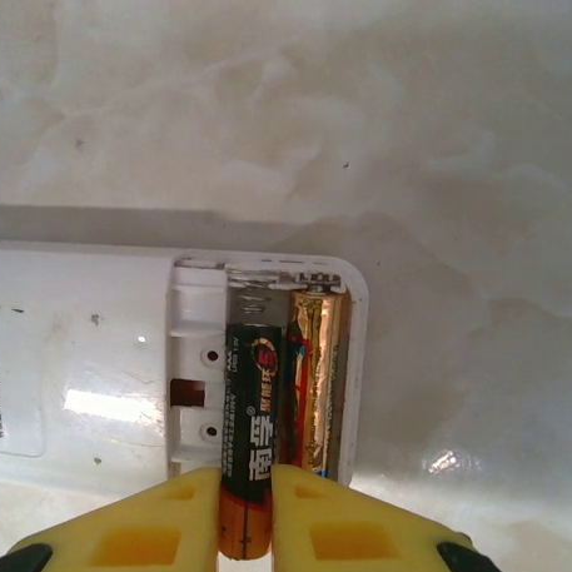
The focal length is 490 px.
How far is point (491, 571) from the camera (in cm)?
5.8
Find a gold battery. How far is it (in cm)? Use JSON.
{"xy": [319, 376], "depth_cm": 9.2}
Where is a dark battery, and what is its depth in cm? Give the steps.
Position in the image: (250, 401)
Opposite edges: (243, 560), (255, 324)
Span in pixels = √((255 - 243)² + (560 - 324)²) = 236 px
True span ≈ 4.5 cm
Depth = focal length × true span / span in pixels = 490 × 4.5 / 236 = 9.3 cm
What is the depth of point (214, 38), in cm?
9.5
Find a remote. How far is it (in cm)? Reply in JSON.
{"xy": [29, 363], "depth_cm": 9.7}
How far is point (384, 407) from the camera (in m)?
0.10
